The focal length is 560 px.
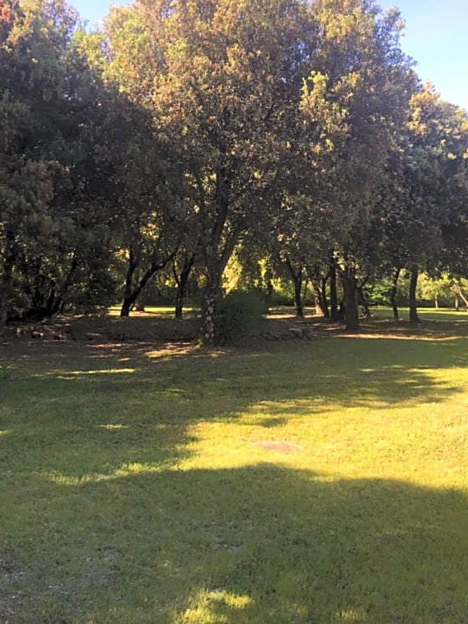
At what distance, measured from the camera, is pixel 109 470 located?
231 inches

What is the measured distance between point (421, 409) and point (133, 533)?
19.9 feet

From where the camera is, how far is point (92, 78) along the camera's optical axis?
14.9 m

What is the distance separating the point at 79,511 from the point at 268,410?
4672mm

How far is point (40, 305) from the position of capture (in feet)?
86.0

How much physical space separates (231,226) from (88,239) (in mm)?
5753

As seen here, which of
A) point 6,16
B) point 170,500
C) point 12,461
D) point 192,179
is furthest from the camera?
point 192,179

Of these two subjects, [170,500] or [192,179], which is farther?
[192,179]

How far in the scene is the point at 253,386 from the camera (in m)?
11.3

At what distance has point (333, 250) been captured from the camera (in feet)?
78.4

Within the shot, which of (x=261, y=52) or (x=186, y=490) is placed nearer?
(x=186, y=490)

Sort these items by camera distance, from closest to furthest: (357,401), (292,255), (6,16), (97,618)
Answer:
1. (97,618)
2. (357,401)
3. (6,16)
4. (292,255)

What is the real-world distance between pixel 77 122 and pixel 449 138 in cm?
1681

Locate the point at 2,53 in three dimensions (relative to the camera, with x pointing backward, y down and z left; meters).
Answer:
(-13.34, -6.24, 5.59)

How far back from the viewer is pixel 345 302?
28142mm

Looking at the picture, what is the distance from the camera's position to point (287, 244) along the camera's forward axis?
66.6 feet

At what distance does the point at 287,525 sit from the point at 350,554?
0.62m

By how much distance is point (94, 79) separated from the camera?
1501 centimetres

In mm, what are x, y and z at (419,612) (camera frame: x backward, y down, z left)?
(-3317, 1753, -1082)

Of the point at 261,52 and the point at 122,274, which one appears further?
the point at 122,274

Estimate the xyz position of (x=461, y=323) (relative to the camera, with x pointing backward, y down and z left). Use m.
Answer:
(-32.91, 0.68, -13.41)

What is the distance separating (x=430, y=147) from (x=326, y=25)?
9814mm

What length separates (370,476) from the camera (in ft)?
18.6
